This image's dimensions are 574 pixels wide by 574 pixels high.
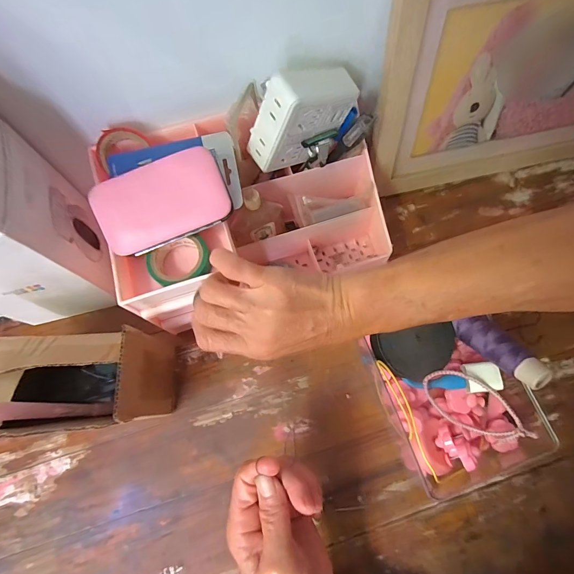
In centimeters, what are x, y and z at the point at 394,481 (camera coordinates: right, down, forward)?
(11.4, 20.5, 31.9)

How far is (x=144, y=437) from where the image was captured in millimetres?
350

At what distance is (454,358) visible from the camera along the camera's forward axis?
13.27 inches

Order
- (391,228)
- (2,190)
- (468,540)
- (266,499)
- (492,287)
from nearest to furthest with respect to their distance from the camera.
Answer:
(492,287) < (266,499) < (2,190) < (468,540) < (391,228)

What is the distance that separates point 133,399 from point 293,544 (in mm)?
166

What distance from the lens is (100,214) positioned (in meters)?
0.290

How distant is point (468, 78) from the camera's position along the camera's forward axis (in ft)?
1.091

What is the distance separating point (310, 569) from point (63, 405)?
250 mm

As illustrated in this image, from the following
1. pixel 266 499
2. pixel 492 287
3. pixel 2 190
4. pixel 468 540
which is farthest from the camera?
pixel 468 540

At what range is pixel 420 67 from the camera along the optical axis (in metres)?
0.308

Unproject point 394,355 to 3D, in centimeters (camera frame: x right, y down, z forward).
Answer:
(10.2, 6.5, 29.6)

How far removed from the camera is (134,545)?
0.312 meters

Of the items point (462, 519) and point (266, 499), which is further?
point (462, 519)

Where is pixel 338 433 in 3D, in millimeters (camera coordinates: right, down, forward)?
(57, 160, 338)

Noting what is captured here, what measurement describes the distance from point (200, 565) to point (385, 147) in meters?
0.470

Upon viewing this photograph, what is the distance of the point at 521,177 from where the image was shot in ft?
1.428

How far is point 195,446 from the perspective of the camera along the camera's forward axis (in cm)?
34.5

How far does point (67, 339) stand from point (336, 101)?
1.038 ft

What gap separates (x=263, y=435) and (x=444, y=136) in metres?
0.396

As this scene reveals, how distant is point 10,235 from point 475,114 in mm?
455

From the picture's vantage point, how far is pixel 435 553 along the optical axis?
0.975 ft

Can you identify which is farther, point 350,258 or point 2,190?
point 350,258
